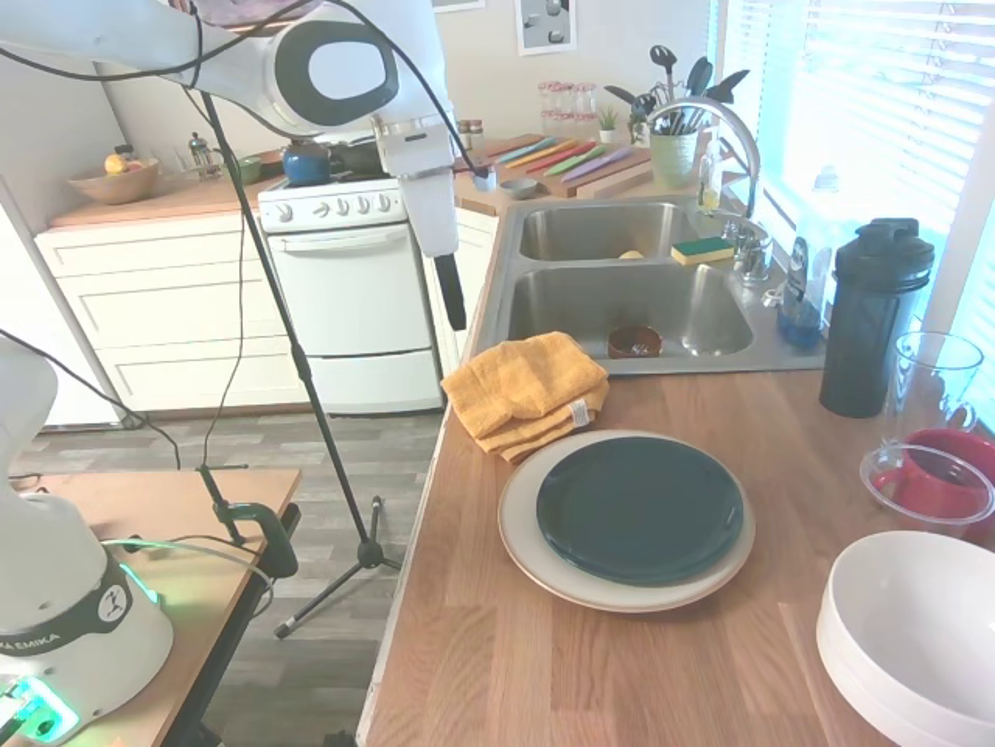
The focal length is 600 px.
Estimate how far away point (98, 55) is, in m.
0.500
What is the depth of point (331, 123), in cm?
55.1
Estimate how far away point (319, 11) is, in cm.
53.3
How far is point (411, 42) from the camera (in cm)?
56.4
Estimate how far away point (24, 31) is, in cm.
43.2
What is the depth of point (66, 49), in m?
0.461
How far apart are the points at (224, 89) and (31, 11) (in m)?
0.187
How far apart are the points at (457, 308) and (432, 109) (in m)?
0.203
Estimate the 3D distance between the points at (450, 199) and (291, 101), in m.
0.161
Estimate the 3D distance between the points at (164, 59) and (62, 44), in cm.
10.9
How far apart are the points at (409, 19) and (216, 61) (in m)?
0.193
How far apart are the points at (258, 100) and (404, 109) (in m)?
0.149
